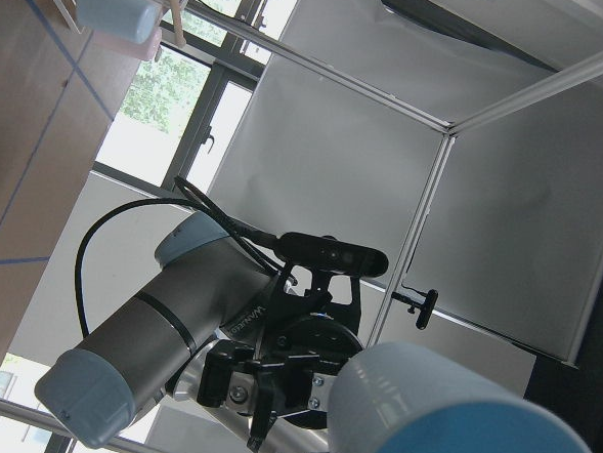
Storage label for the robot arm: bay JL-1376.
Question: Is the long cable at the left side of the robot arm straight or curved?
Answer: The cable is curved.

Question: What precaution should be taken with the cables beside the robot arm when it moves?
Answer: Avoid snagging or pulling them.

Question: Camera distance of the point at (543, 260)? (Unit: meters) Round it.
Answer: The camera is 3.0 m from the point at (543, 260).

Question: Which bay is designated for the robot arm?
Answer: The robot arm is designated for bay JL-1376.

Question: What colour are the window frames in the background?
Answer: Dark grey or black.

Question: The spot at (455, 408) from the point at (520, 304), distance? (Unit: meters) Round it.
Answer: Just about 3.1 m.

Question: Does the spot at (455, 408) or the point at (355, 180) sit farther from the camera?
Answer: The point at (355, 180) is more distant.

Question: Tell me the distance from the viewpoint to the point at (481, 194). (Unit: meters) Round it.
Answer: Roughly 2.9 m.

